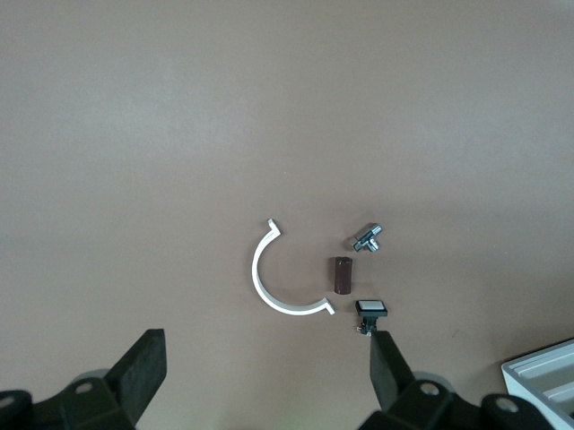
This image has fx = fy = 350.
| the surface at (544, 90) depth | 58.1 centimeters |
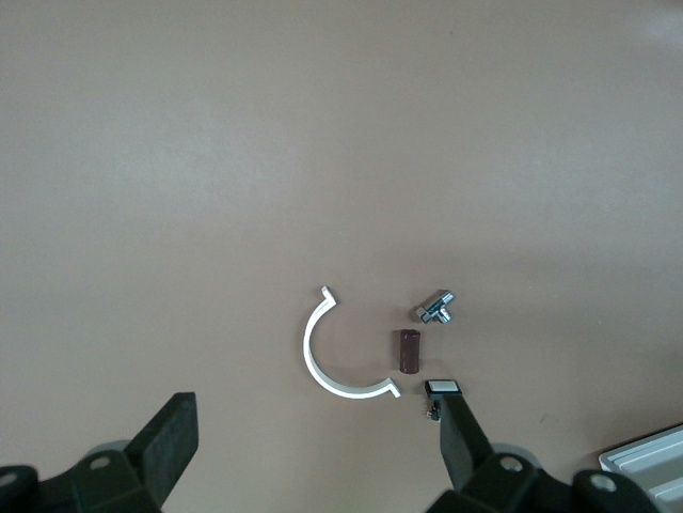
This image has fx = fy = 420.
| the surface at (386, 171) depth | 59.9 centimeters |
